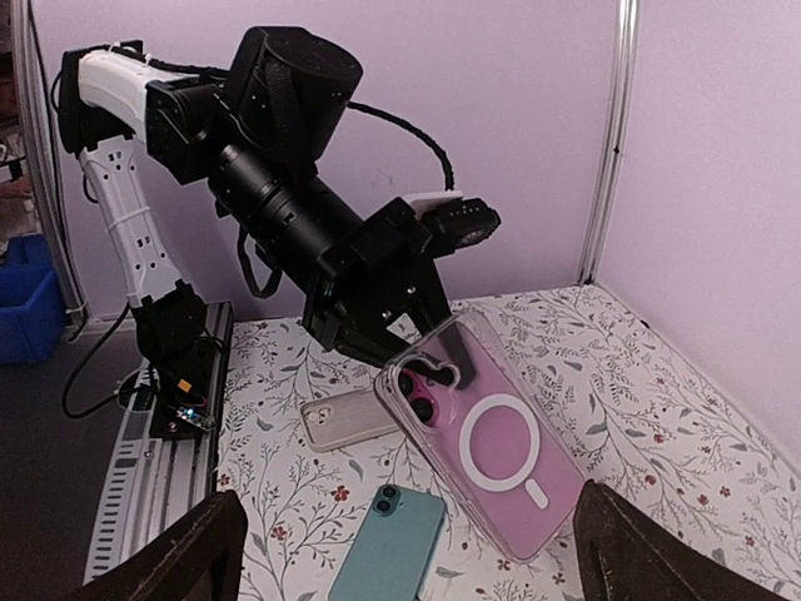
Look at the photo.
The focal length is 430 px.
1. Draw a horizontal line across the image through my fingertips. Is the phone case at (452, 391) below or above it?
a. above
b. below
a
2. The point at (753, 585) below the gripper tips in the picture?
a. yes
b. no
a
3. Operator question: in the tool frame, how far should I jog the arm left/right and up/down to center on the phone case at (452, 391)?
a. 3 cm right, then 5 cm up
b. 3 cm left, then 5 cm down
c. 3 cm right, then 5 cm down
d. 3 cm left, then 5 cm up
c
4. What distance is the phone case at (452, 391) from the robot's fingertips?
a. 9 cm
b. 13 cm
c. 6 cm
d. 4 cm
b
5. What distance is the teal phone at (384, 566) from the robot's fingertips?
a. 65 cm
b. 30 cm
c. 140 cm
b
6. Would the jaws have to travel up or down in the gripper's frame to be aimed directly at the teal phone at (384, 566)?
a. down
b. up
a
